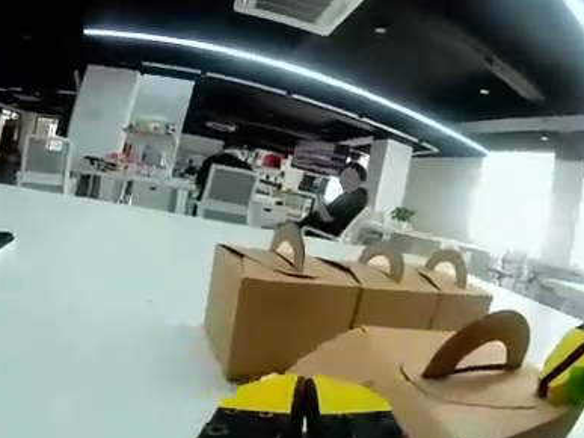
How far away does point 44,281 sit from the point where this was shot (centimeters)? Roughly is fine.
26 centimeters

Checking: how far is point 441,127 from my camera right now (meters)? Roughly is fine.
4.37 meters

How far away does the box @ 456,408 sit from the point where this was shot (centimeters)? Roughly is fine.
9 centimeters

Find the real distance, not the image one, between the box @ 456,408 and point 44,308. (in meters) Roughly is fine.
0.31 meters

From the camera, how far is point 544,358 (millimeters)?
319 millimeters

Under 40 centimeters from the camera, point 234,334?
yes

